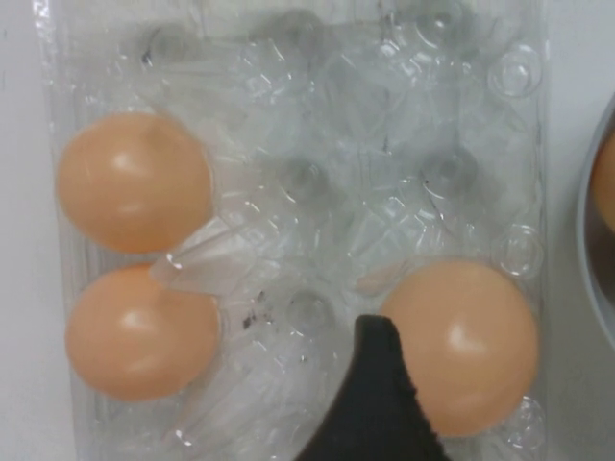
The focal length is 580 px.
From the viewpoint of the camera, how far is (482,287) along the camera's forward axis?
6.29 inches

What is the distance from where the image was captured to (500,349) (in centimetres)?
15.1

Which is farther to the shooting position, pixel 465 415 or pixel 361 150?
pixel 361 150

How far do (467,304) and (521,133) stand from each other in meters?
0.072

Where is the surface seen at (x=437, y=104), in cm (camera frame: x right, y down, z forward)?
(4.4, -4.6, 20.3)

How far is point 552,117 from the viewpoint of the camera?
0.195 metres

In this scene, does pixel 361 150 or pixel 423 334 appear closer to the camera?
pixel 423 334

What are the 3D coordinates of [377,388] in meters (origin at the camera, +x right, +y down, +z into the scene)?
(0.010, 0.022, 0.083)

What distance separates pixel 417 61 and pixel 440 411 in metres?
0.118

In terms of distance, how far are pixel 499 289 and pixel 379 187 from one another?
0.065 meters

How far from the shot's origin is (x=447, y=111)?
0.202 meters

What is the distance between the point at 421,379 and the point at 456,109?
0.097m

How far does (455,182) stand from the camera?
203 millimetres

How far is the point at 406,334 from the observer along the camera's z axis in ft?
0.508

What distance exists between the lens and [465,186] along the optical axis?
202 millimetres

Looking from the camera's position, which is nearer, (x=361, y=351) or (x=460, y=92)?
(x=361, y=351)

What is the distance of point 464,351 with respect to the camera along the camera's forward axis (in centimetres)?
15.0

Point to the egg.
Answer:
(459, 345)
